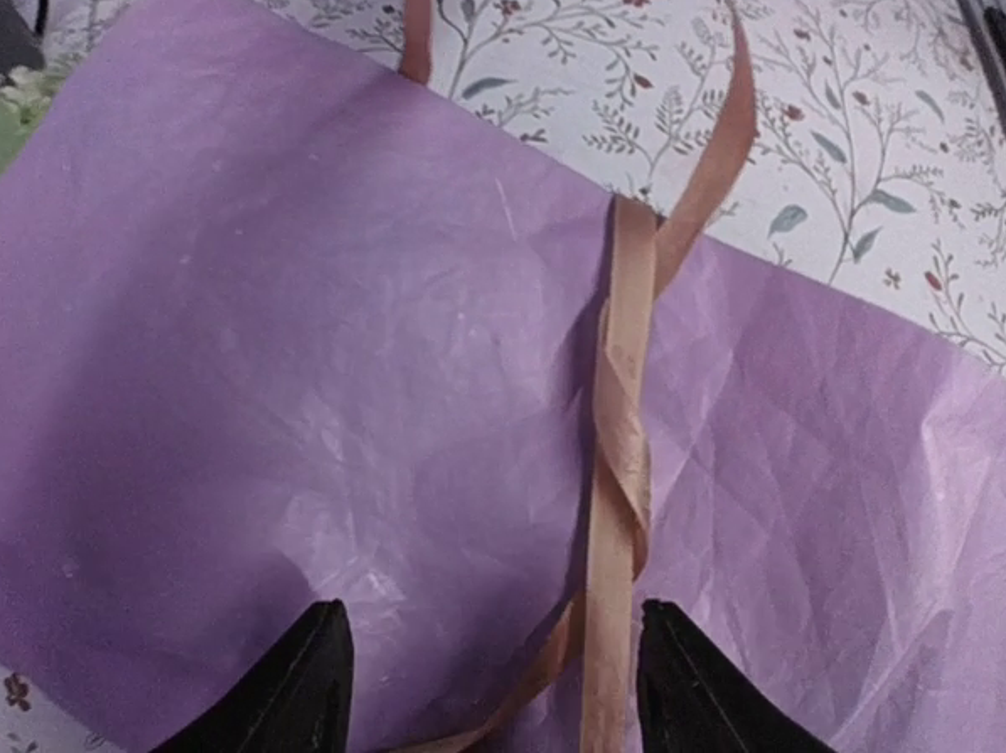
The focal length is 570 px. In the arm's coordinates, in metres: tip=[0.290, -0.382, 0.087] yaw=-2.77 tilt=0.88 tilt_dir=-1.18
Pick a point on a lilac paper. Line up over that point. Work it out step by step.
Lilac paper: pixel (278, 299)
Where the gripper would land: (498, 623)
Offset right in the image ~ -0.052 m
Offset up in the image ~ 0.072 m
Image right, in the arm's axes = (cos(yaw), sin(yaw)) = (cos(-2.77), sin(-2.77)) = (-0.932, -0.363)
Image up, in the arm's axes = (-sin(yaw), cos(yaw)) = (0.363, -0.932)
Move = offset right * image right + offset up * image up = -0.052 * (-0.932, -0.363) + 0.072 * (0.363, -0.932) = (0.075, -0.048) m
Target = tip + move = (0.290, -0.382) + (0.075, -0.048) = (0.365, -0.430) m
Distance to move = sqrt(0.075**2 + (-0.048)**2) = 0.089 m
Lined up before the move (within 0.02 m)? 0.089 >= 0.02, so no
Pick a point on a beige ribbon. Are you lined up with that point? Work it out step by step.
Beige ribbon: pixel (592, 627)
Where the gripper would land: (498, 623)
Offset right in the image ~ 0.021 m
Offset up in the image ~ -0.002 m
Image right, in the arm's axes = (cos(yaw), sin(yaw)) = (cos(-2.77), sin(-2.77)) = (-0.932, -0.363)
Image up, in the arm's axes = (-sin(yaw), cos(yaw)) = (0.363, -0.932)
Move = offset right * image right + offset up * image up = 0.021 * (-0.932, -0.363) + (-0.002) * (0.363, -0.932) = (-0.020, -0.006) m
Target = tip + move = (0.290, -0.382) + (-0.020, -0.006) = (0.270, -0.388) m
Distance to move = sqrt((-0.020)**2 + (-0.006)**2) = 0.021 m
Lined up (within 0.02 m)? 0.021 >= 0.02, so no
